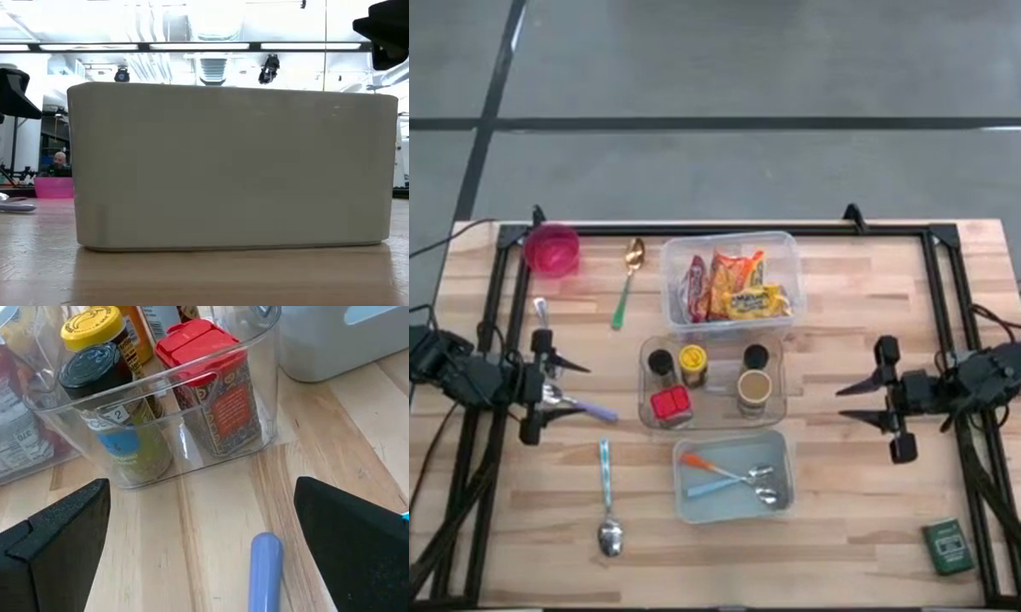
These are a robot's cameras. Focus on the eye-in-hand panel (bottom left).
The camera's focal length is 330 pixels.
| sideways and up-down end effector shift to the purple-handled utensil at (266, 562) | right 0.044 metres and down 0.079 metres |
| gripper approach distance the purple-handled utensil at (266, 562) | 0.056 metres |
